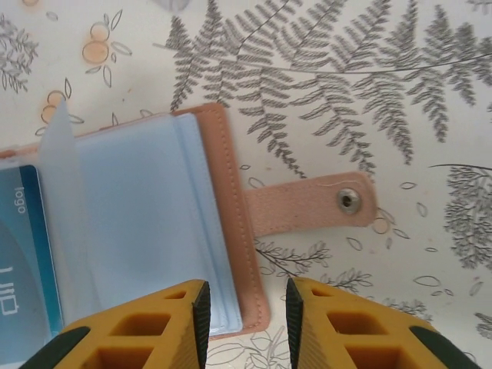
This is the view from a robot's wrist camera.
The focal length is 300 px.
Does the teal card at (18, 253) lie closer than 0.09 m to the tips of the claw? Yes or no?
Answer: No.
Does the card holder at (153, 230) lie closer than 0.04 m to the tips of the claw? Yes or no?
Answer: No.
